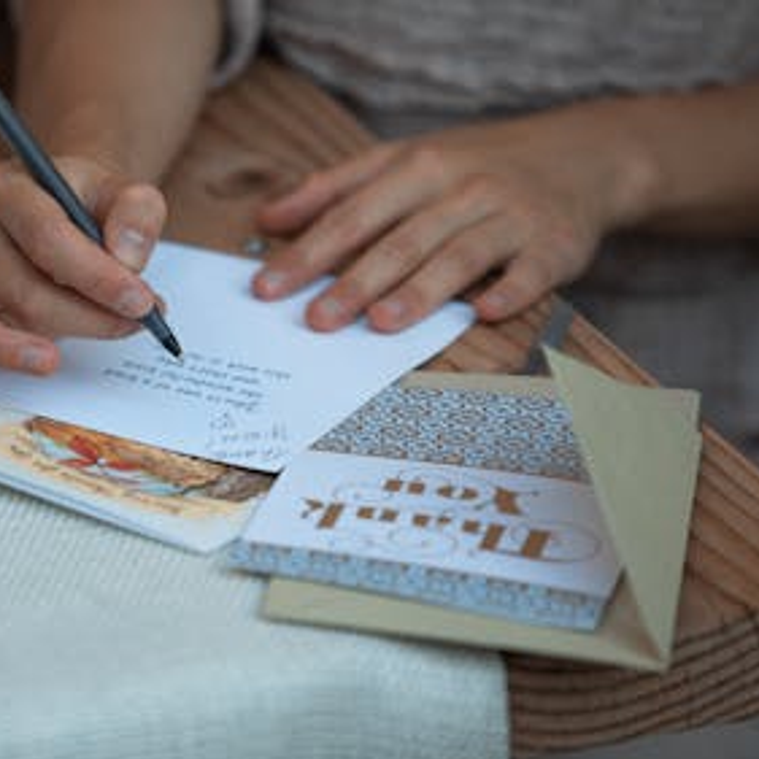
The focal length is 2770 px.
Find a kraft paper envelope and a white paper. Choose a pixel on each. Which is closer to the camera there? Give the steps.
Kraft paper envelope: at (630, 509), depth ~ 86.7 cm
White paper: at (98, 384), depth ~ 99.4 cm
Depths: 86.7 < 99.4
Closer to the camera: kraft paper envelope
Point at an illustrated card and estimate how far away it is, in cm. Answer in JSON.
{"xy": [103, 476], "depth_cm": 92.4}
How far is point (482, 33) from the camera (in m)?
1.33
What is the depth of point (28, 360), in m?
0.96
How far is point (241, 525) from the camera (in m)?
0.90
